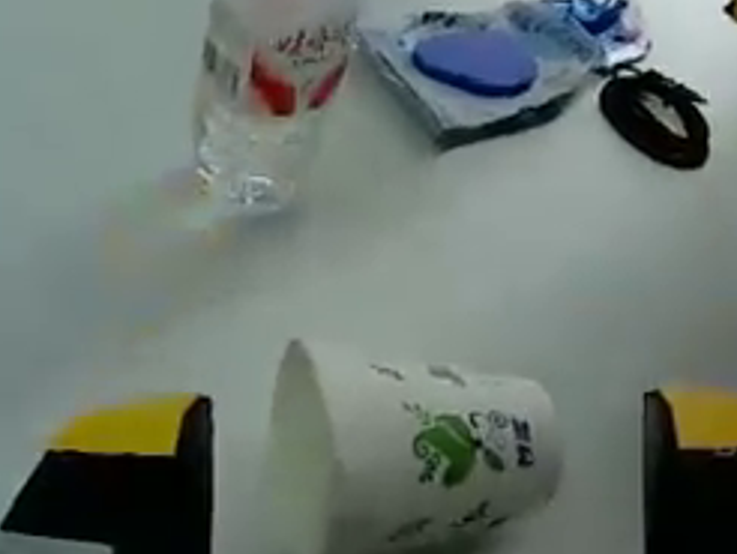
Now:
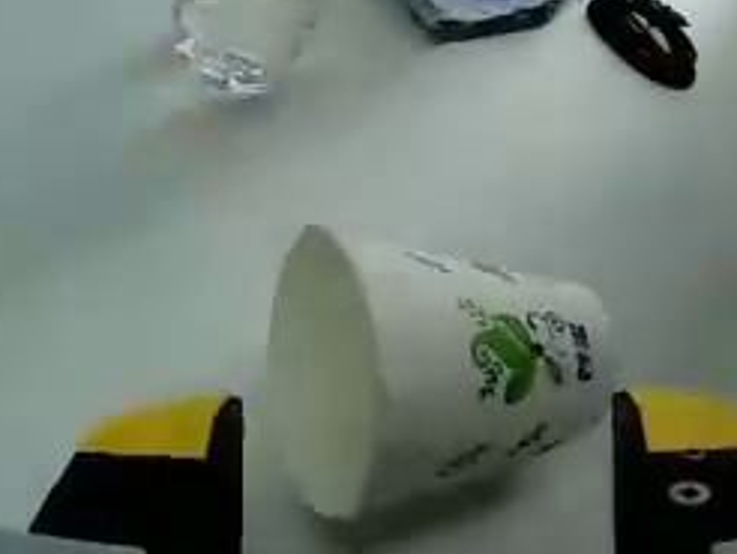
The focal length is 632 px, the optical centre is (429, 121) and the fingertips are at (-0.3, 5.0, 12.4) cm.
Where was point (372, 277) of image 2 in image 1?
[331, 384]
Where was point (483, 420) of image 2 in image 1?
[426, 499]
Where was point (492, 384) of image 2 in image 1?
[432, 472]
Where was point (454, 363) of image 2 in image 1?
[398, 453]
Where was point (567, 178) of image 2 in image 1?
[563, 270]
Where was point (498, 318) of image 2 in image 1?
[441, 418]
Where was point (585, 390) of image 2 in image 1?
[528, 474]
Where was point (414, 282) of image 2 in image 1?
[368, 389]
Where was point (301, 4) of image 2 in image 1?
[299, 139]
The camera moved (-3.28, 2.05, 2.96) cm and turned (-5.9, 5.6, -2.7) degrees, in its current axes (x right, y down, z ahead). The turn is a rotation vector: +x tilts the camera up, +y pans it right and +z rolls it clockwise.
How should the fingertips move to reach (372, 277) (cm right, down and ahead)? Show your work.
Match in image 1: (331, 384)
Lens distortion: large, but it mostly cancels out here
With the camera's turn undone = (331, 384) rotated by (5.9, -5.6, 2.7) degrees = (261, 309)
Disparity in x = 261 - 372 = -111 px
Pixels from centre = 261 - 429 = -168 px
Depth = (focal length * move right - pixels from centre * move ahead) / disparity = (632 * (-3.28) - (-168) * 2.96) / (-111) = (-2072.96 - (-497.28)) / (-111) = -1575.68 / (-111) = 14.2 cm
Right of the camera = (x - centre x) * depth / focal length = (372 - 429) * 14.2 / 632 = -1.3 cm
Down from the camera = (y - centre y) * depth / focal length = (277 - 121) * 14.2 / 632 = 3.5 cm
From the fingertips = (right, down, depth) - fingertips = (-1.3, 3.5, 14.2) - (-0.3, 5.0, 12.4) = (-1.0, -1.5, 1.8) cm
Is that point where the fingertips would close? no
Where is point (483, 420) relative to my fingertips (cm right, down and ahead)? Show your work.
Match in image 1: (426, 499)
Lens distortion: large, but it mostly cancels out here
With the camera's turn undone = (426, 499) rotated by (5.9, -5.6, 2.7) degrees = (350, 416)
Disparity in x = 350 - 483 = -133 px
Pixels from centre = 350 - 429 = -79 px
Depth = (focal length * move right - pixels from centre * move ahead) / disparity = (632 * (-3.28) - (-79) * 2.96) / (-133) = (-2072.96 - (-233.84)) / (-133) = -1839.12 / (-133) = 13.8 cm
Right of the camera ~ 1.3 cm
Down from the camera ~ 7.1 cm
From the fingertips = (right, down, depth) - fingertips = (1.3, 7.1, 13.8) - (-0.3, 5.0, 12.4) = (1.6, 2.1, 1.4) cm
Is that point where the fingertips would close? no
